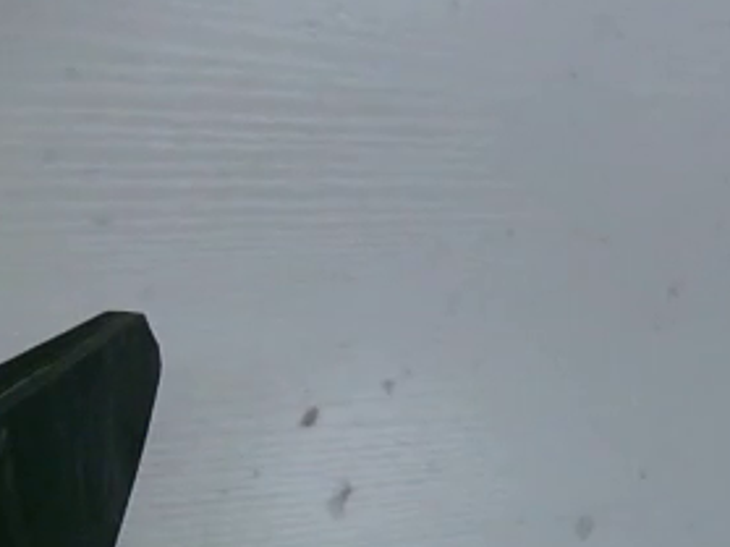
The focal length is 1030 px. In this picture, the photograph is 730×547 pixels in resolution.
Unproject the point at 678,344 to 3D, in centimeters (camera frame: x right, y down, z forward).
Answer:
(10.5, 2.4, 33.2)

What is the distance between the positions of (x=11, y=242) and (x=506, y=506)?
0.16 meters

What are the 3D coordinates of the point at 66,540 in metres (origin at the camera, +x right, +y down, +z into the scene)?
(-0.035, 0.032, 0.128)

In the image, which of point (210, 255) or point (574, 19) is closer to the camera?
point (210, 255)

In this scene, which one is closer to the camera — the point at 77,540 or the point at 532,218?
the point at 77,540

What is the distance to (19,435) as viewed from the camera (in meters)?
0.12

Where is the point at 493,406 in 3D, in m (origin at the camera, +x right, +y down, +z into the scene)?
(0.039, 0.040, 0.309)

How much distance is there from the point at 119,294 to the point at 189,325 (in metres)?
0.02

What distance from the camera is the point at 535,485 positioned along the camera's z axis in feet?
1.05

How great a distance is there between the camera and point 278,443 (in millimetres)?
285

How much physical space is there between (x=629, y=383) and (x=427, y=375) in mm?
74

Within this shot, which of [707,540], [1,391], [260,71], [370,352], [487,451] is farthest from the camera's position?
[707,540]

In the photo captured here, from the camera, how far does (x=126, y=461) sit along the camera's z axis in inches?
5.81

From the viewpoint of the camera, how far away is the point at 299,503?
291mm

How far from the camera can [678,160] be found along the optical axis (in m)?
0.32

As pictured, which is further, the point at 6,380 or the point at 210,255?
the point at 210,255

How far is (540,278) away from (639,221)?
0.04 meters

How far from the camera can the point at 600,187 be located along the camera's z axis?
1.010 feet

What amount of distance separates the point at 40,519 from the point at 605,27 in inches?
9.06

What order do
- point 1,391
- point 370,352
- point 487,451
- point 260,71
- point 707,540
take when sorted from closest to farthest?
point 1,391 → point 260,71 → point 370,352 → point 487,451 → point 707,540

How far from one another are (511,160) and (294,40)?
0.07 meters

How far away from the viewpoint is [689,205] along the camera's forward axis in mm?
322

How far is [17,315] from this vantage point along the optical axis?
9.96 inches
